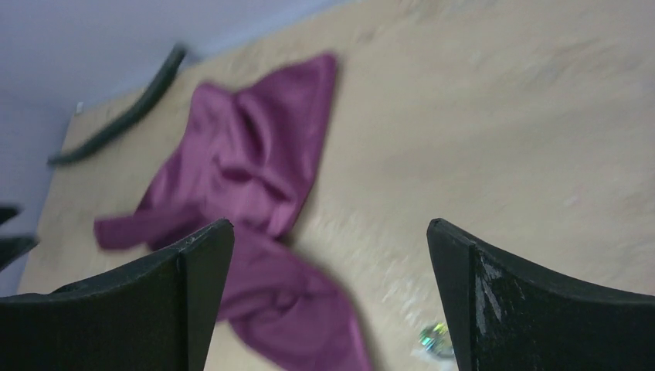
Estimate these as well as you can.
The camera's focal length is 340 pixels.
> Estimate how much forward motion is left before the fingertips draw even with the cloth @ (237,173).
~19.0 centimeters
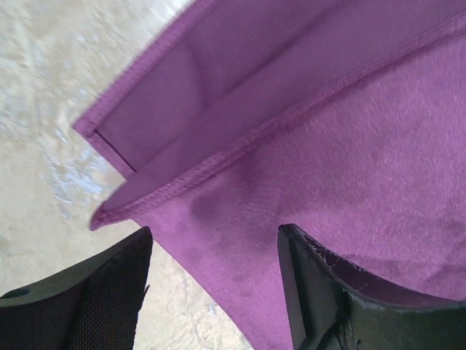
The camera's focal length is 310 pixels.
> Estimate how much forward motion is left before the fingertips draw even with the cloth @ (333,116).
~2.8 centimeters
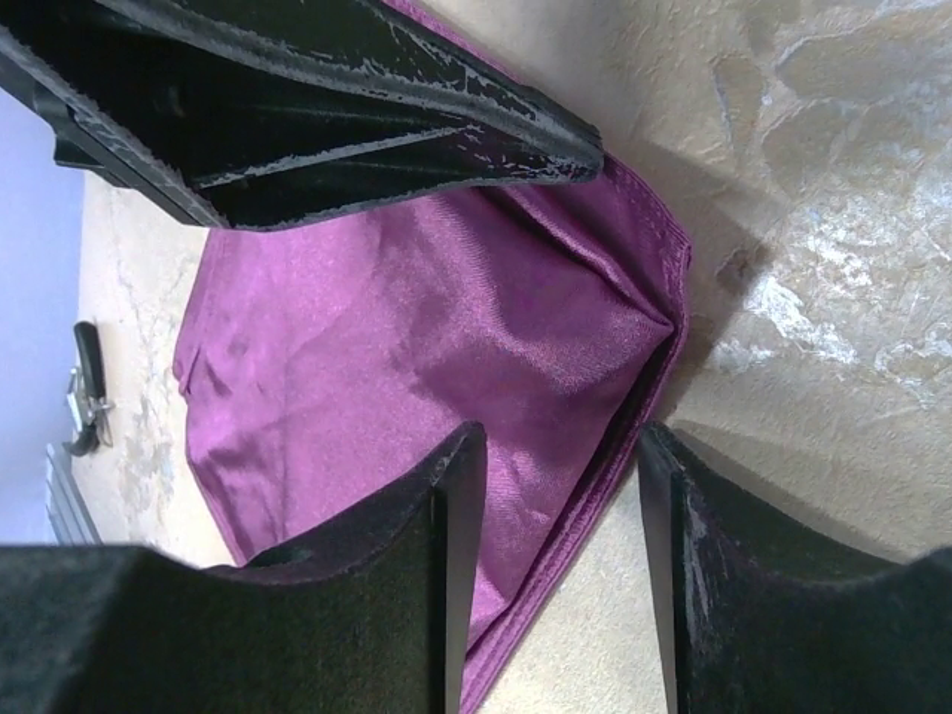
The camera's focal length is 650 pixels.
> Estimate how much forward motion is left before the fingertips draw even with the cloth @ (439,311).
~4.9 centimeters
